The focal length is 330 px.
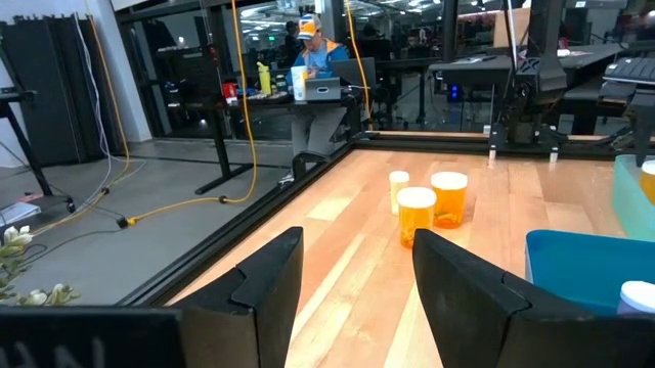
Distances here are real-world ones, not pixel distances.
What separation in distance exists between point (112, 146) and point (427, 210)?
4.740 m

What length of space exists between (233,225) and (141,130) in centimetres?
456.8

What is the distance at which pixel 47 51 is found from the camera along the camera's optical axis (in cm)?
348.6

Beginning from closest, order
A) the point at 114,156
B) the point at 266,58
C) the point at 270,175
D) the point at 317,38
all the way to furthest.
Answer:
the point at 317,38
the point at 266,58
the point at 270,175
the point at 114,156

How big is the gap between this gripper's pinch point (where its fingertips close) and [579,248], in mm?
280

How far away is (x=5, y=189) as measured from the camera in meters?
3.283

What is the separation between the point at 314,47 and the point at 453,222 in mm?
2276

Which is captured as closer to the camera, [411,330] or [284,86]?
[411,330]

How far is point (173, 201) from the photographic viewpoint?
9.258 ft

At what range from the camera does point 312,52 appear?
7.991 ft

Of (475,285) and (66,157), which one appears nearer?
(475,285)

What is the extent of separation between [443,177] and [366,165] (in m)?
0.281

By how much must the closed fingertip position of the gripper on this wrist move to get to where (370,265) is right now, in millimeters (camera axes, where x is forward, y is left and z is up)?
(273, -36, -71)

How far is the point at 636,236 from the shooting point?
366mm

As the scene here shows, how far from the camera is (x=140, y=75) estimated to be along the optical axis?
4.138 meters

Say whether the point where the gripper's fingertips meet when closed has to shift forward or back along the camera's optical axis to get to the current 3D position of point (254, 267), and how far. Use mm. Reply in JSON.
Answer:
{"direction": "back", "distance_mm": 34}

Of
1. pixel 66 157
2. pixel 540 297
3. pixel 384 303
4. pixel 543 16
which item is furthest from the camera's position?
pixel 66 157

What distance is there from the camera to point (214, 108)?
250.4cm

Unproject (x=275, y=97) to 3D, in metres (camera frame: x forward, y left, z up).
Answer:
(2.216, 0.366, 0.600)

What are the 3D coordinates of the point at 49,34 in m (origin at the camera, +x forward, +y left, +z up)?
(3.429, 2.936, 1.601)

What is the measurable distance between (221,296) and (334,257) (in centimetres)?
34.9

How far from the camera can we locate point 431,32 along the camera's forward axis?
289.1 cm

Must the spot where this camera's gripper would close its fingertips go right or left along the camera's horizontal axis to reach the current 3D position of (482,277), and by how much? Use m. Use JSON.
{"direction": "right", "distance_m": 0.022}

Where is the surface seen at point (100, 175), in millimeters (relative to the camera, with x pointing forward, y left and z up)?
(3696, 2587, 135)

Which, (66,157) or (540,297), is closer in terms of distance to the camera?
(540,297)

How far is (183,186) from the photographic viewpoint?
3.135 m

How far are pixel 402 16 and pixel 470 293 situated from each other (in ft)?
10.711
